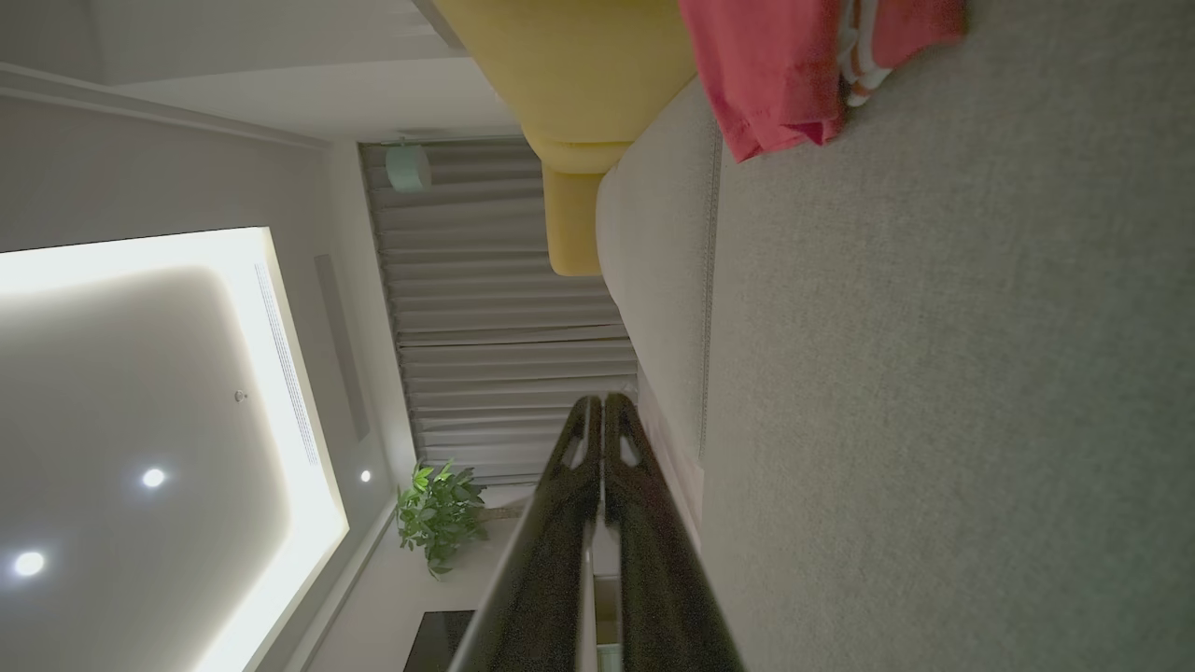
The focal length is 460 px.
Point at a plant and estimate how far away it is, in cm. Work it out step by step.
Pixel: (437, 507)
Edges: (402, 545), (473, 483)
Size in the image = √((473 − 402)² + (545 − 483)²) = 94 px
Physical size ≈ 70.5 cm
Depth = focal length × physical size ÷ size in the image = 460 × 70.5 ÷ 94 = 345.0 cm
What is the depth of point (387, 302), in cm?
375.4
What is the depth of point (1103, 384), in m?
0.098
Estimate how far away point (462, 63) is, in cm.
161.9
